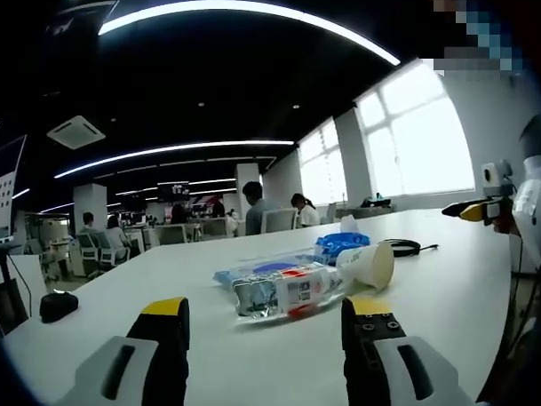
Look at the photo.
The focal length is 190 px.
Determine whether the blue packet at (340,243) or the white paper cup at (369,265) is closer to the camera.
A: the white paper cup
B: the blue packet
A
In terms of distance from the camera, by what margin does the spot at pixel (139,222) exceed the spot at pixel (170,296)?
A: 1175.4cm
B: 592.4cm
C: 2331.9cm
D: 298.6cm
D
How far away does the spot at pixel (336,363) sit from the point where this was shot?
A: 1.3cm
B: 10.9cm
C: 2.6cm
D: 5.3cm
B
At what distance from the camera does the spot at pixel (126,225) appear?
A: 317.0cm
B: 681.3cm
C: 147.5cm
A
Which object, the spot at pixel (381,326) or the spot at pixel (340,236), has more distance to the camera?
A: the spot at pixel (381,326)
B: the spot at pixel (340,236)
B
